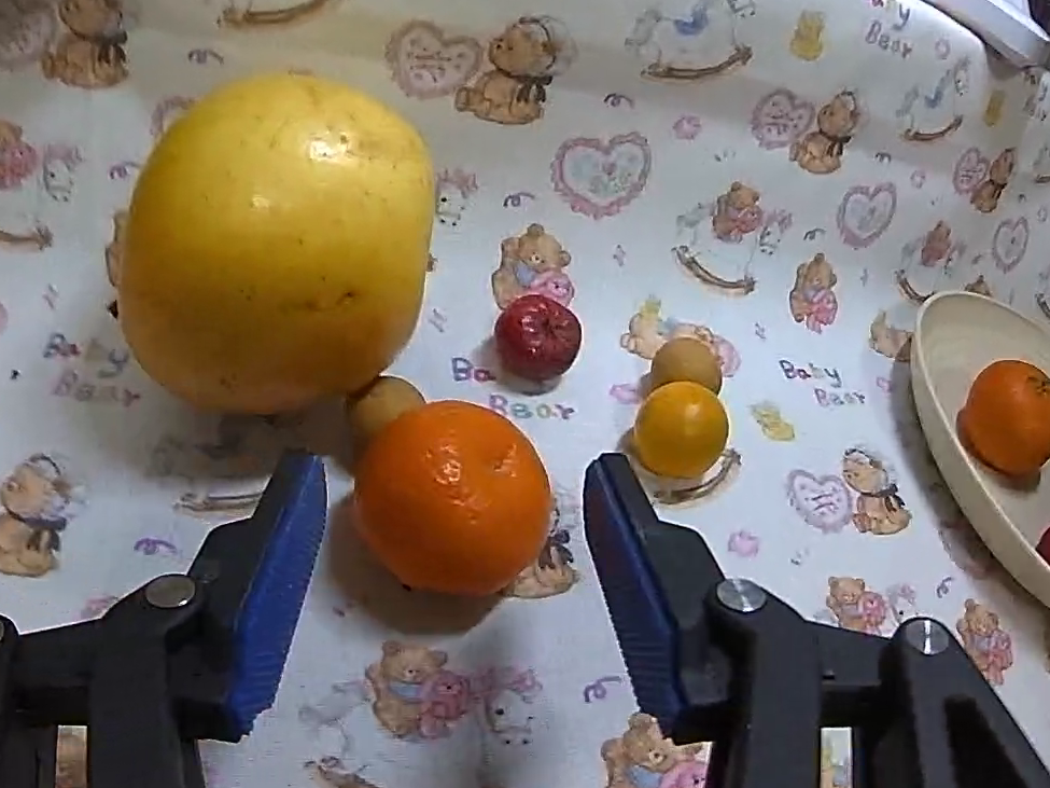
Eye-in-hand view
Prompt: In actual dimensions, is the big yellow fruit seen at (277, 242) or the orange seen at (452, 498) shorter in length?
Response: orange

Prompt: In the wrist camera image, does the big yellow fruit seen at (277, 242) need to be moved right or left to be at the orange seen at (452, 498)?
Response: right

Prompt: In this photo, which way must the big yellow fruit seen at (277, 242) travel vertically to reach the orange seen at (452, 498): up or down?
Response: down

